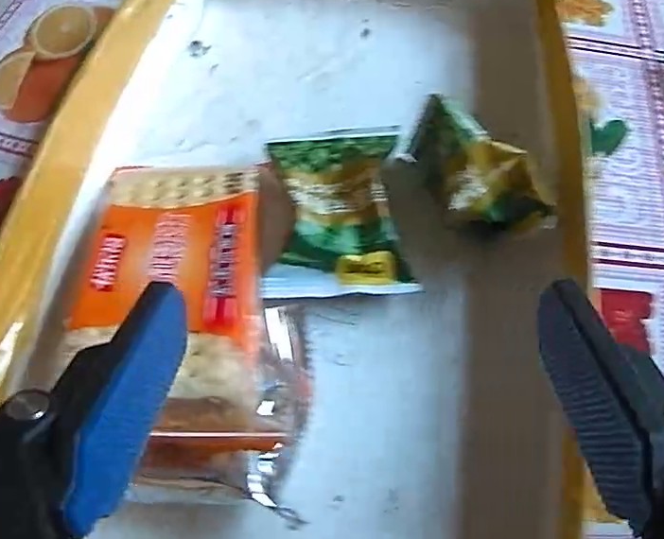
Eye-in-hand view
estimated depth of the spot at pixel [445, 175] ... 19.6cm
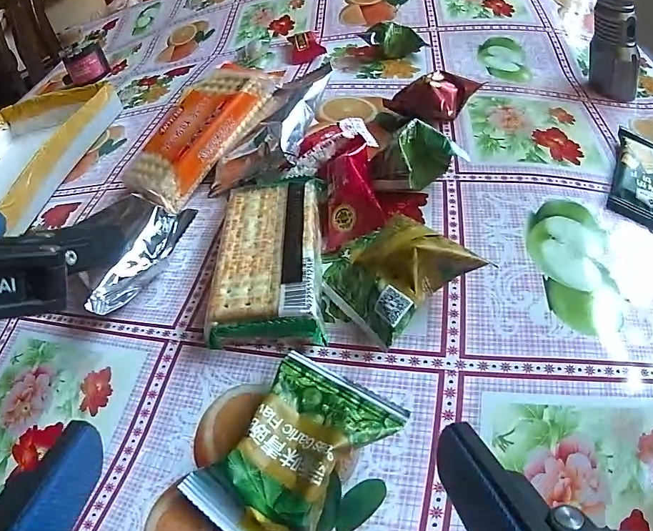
estimated depth of the spot at pixel [439, 45] ... 38.2cm
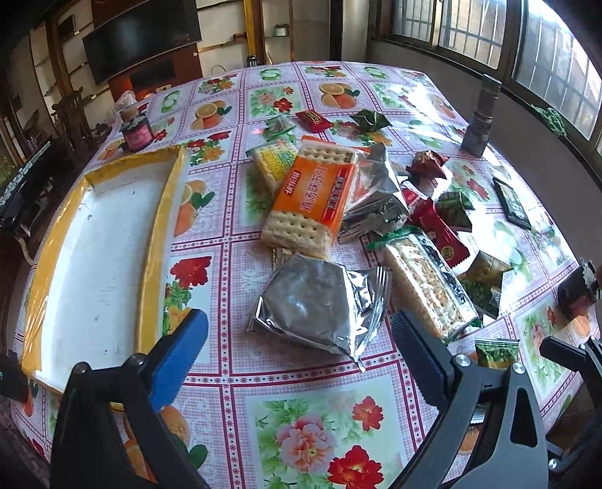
estimated depth of the spot at pixel [229, 418] ... 11.8cm
